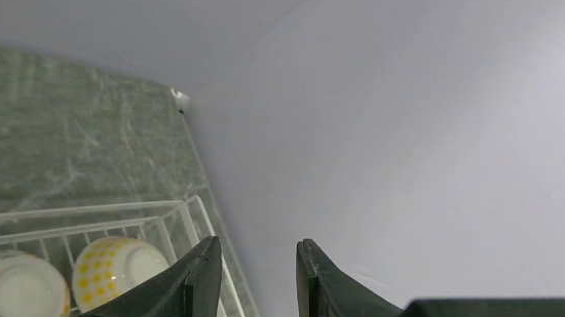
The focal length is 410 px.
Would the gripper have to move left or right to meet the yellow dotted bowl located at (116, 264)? left
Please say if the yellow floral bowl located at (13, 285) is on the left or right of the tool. left
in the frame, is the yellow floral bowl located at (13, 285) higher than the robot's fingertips no
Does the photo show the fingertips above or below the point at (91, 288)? above
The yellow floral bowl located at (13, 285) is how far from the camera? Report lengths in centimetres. 34.3
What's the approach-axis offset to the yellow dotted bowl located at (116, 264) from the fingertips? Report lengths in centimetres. 13.6
